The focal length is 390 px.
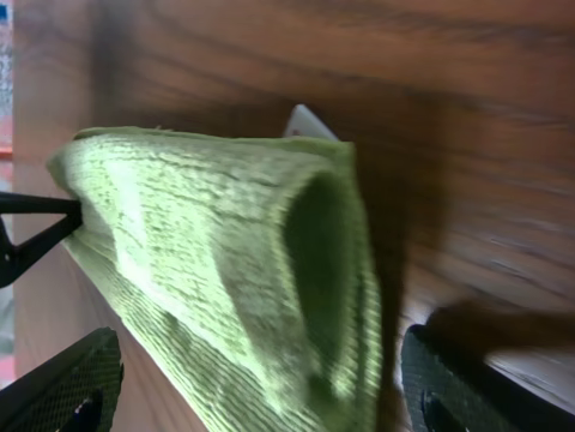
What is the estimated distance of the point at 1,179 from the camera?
916 mm

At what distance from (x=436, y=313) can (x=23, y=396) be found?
8.6cm

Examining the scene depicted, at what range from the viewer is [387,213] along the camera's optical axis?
103 mm

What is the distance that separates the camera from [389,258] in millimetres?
103

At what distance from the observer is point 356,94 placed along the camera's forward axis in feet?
0.353

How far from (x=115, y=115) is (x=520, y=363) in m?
0.253

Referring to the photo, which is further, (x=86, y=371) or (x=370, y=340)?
(x=370, y=340)

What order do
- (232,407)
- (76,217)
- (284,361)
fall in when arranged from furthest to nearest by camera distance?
(76,217)
(232,407)
(284,361)

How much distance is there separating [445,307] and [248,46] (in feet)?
0.358

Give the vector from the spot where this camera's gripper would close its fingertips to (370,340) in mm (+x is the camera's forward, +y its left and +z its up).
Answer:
(7, -29, 3)

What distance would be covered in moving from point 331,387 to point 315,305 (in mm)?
23

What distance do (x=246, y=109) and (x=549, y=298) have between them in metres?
0.109

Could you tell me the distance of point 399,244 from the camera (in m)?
0.101

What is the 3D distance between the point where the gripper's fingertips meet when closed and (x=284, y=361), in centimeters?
0.8

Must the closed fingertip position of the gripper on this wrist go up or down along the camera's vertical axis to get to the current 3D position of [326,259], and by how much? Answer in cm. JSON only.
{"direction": "up", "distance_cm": 2.3}

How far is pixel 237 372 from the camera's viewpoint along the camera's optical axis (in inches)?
4.91

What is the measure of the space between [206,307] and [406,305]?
0.195 ft

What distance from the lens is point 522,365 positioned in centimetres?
8.2

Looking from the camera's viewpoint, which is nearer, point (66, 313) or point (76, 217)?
point (76, 217)

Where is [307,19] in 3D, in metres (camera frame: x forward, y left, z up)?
(0.120, -0.006, 0.060)

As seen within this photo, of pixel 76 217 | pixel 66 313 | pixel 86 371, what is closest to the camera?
pixel 86 371

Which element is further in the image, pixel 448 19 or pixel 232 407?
pixel 232 407

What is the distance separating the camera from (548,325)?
7.8 cm

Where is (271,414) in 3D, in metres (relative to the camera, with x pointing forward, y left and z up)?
(0.110, 0.005, -0.056)

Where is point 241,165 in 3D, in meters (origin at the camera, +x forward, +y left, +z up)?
(0.095, 0.012, 0.013)

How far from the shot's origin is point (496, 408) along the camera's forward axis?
6.2 cm

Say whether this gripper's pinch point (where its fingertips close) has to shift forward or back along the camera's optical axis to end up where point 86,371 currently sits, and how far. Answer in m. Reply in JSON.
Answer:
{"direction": "back", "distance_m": 0.017}
